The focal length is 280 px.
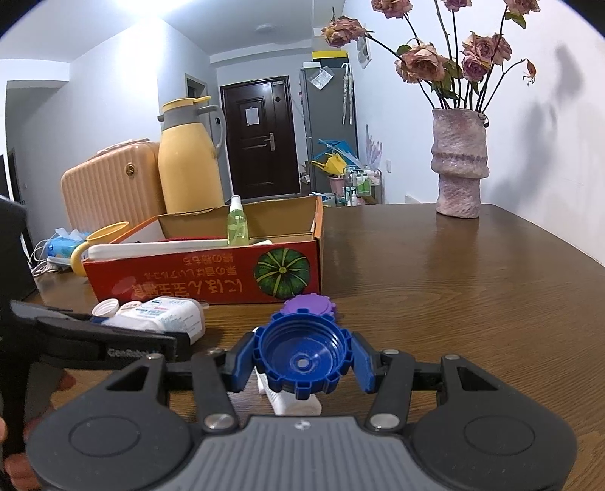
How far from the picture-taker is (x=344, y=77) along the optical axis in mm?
2484

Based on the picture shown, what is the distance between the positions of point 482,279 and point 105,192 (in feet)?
2.497

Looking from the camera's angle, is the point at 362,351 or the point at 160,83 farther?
the point at 160,83

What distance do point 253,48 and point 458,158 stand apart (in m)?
4.643

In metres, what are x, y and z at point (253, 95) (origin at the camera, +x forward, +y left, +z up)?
(4.008, 0.841, 2.982)

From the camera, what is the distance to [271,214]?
0.490 meters

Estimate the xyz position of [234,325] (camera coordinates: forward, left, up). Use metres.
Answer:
(0.278, 0.070, -0.054)

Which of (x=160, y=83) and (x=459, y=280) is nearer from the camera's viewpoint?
(x=459, y=280)

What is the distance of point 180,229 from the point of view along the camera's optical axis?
512mm

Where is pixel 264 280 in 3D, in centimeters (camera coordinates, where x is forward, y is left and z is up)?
(29.3, 4.0, -0.9)

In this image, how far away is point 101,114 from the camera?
213.8cm

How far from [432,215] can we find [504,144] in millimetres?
343

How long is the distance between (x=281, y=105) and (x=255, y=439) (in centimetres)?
491.9

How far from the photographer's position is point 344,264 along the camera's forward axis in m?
0.383

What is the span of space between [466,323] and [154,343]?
10.43 inches

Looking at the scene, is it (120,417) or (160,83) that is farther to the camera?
(160,83)

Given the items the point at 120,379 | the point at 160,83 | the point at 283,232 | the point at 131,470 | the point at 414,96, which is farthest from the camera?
the point at 160,83

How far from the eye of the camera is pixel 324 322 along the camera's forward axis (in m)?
0.143

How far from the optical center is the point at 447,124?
46.5 centimetres

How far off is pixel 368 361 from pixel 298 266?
0.188 meters

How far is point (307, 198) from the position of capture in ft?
1.552

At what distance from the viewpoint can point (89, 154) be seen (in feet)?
7.618

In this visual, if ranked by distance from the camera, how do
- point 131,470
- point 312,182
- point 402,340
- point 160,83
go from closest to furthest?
point 131,470 < point 402,340 < point 160,83 < point 312,182
